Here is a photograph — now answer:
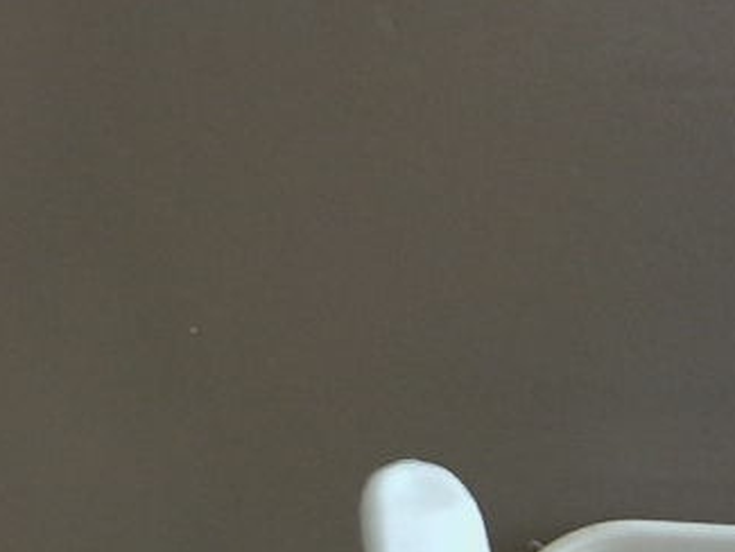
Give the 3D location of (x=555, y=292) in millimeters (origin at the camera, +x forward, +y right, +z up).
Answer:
(249, 45, -4)

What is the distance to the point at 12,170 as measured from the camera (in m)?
0.27

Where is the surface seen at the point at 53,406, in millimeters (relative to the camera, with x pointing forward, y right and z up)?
(261, -79, -33)

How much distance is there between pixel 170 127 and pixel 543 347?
0.11 m

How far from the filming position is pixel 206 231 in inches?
10.19

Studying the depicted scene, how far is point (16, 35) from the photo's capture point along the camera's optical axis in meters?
0.27

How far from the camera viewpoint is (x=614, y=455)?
246 mm

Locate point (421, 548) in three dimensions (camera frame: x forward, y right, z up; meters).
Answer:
(0.137, 0.007, -0.036)

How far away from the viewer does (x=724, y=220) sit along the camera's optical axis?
0.806 ft

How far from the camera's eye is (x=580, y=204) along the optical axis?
0.818 ft

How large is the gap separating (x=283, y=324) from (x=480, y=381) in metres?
0.05

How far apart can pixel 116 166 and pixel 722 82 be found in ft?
0.48

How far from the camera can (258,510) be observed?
254 mm

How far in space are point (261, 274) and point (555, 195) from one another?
7.4 cm

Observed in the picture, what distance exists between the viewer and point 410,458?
251 millimetres

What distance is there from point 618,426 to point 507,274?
44mm

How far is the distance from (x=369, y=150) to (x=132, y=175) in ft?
0.20

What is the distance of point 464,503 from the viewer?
0.14 meters
